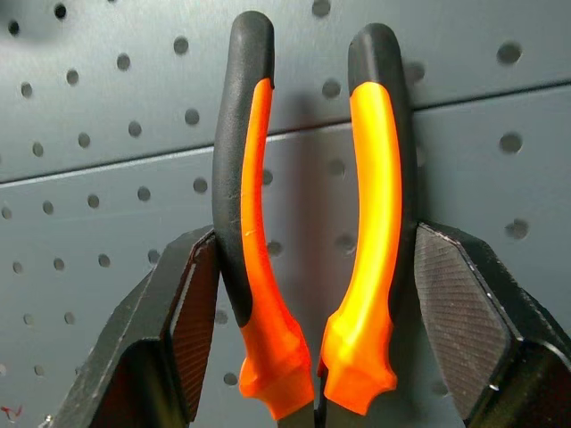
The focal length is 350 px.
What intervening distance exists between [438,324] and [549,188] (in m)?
0.064

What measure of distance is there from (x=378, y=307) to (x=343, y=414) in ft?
0.099

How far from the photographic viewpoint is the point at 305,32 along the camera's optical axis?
0.123m

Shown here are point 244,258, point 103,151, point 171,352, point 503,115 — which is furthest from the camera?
point 103,151

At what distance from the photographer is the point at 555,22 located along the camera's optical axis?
0.103 metres

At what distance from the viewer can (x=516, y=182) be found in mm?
109

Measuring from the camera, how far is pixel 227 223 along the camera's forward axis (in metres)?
0.086

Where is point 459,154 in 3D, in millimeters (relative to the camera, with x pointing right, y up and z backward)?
(58, 18, -113)

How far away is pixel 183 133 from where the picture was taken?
14.1 centimetres

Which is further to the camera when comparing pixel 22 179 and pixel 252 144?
pixel 22 179

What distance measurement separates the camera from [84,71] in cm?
15.2

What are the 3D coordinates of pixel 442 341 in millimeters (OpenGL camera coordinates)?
(36, -29, -77)

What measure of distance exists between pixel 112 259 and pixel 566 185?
0.172 meters

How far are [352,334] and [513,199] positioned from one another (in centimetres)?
7.0

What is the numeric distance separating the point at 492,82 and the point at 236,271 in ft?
0.317

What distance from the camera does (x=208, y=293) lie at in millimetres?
82

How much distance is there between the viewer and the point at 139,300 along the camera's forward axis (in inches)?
2.59

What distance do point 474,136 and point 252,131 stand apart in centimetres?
7.3

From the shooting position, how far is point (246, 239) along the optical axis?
8.5 cm

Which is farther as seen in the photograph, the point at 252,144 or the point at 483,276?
the point at 252,144

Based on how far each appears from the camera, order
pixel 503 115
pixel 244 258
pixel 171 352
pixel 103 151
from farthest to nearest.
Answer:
pixel 103 151, pixel 503 115, pixel 244 258, pixel 171 352

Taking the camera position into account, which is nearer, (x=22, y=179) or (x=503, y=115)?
(x=503, y=115)

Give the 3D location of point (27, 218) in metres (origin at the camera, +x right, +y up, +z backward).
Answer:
(-0.121, -0.003, -0.170)
